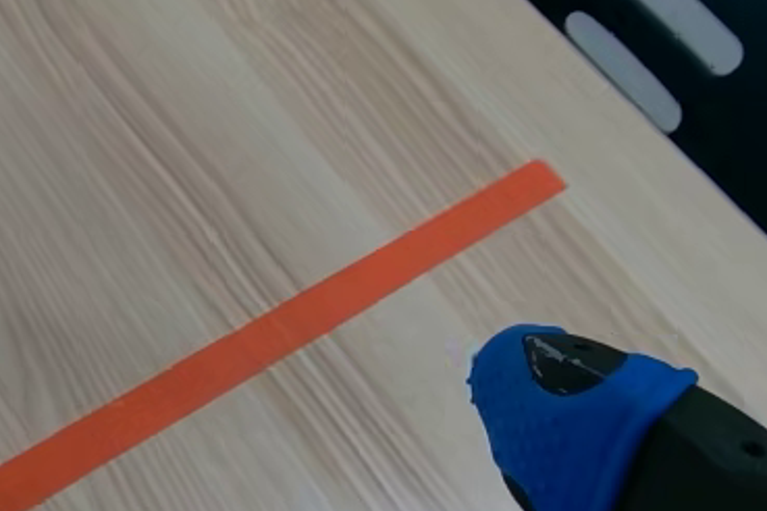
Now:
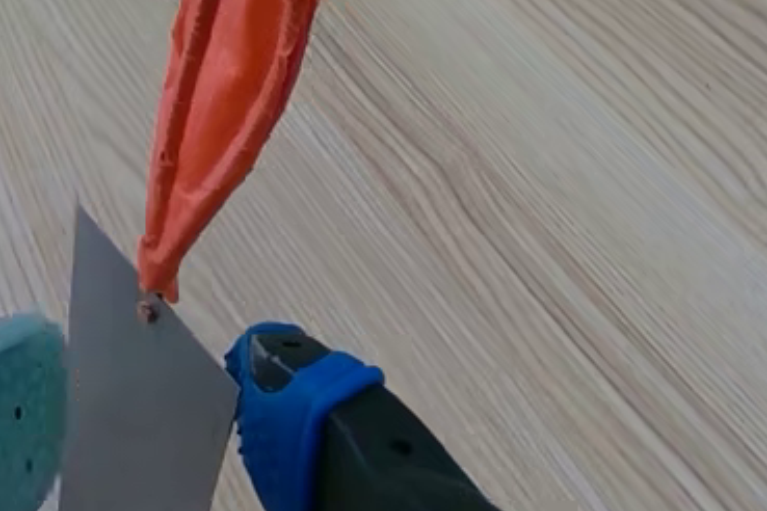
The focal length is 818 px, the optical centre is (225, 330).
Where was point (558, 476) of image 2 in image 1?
[94, 187]
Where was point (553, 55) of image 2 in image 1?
out of view
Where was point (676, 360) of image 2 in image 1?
[177, 117]
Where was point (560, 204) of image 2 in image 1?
[115, 19]
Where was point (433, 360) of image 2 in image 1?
[17, 119]
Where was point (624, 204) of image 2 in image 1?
[158, 20]
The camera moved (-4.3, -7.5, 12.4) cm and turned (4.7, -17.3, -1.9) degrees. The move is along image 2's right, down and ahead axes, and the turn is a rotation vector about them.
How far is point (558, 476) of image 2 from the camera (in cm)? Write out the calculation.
In image 1: (94, 187)
Lens distortion: small
Corrected for the turn = (94, 187) rotated by (-4.7, 17.3, 1.9) degrees = (347, 256)
Parallax in y = 256 - 476 = -220 px
Pixels from centre = 256 - 330 = -74 px
Depth = (focal length · move down - pixels from centre · move ahead) / parallax = (818 · (-7.5) - (-74) · 12.4) / (-220) = (-6135 - (-917.6)) / (-220) = -5217.4 / (-220) = 23.7 cm
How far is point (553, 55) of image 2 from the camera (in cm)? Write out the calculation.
In image 1: out of view, so can't triangulate
Depth ≈ 31.1 cm
